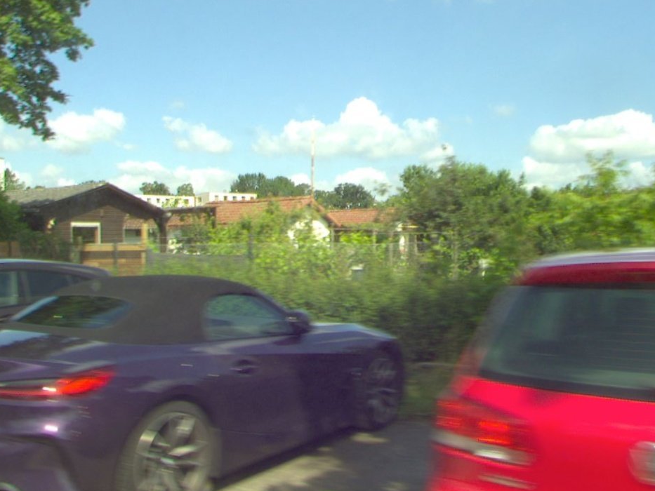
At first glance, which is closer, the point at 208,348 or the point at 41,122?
the point at 208,348

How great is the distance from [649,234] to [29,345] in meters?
8.62

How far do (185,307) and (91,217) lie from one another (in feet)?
47.3

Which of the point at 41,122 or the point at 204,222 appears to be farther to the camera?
the point at 204,222

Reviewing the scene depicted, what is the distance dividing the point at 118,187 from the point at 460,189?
8.92 meters

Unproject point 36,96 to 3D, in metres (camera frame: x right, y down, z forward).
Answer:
(-5.29, -2.59, 12.34)

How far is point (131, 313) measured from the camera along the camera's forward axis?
4.05m

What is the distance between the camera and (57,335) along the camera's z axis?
4012 mm

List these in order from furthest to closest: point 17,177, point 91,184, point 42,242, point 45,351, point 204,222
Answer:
point 17,177, point 204,222, point 91,184, point 42,242, point 45,351

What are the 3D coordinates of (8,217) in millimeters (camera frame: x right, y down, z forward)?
(-7322, -614, 15577)

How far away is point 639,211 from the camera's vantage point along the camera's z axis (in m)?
10.8

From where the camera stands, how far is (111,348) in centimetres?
379

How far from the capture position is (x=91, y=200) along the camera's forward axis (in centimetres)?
1778

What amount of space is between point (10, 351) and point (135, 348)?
2.13 ft

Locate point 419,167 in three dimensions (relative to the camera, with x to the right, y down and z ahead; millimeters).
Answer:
(5468, -4485, 41411)

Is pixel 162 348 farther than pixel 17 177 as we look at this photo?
No

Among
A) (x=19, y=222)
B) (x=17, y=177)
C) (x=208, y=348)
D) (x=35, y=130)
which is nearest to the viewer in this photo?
(x=208, y=348)

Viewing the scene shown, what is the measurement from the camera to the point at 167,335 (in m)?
4.12

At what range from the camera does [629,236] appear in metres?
11.0

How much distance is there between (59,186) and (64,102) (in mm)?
7465

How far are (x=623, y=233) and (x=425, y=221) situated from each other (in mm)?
5753

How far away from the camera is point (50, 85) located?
12.0 meters

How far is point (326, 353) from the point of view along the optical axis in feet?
16.8
